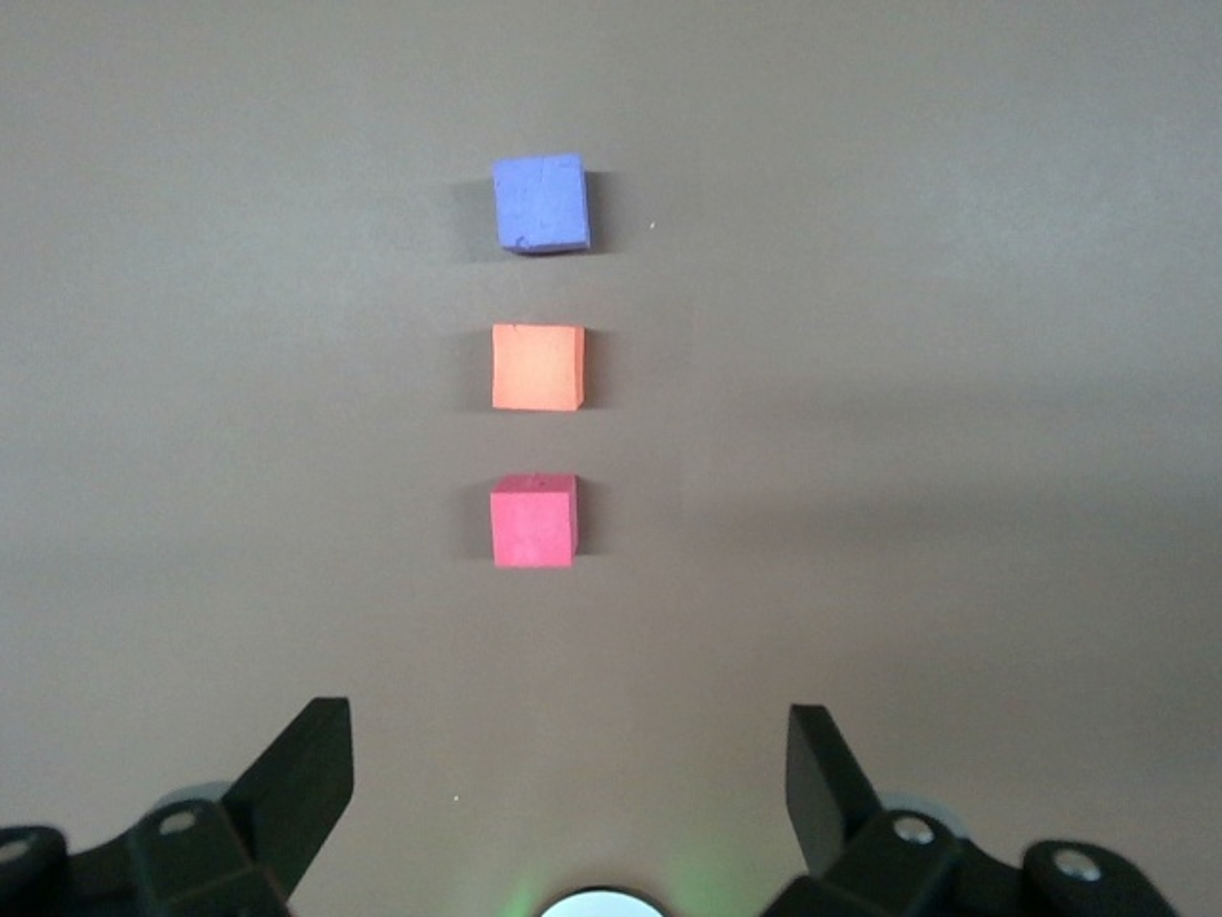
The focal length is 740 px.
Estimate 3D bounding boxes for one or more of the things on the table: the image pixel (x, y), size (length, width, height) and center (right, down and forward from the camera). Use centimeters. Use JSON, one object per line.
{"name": "pink cube", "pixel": [533, 516], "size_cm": [6.6, 6.3, 5.8], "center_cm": [-5.7, 4.5, 59.2]}

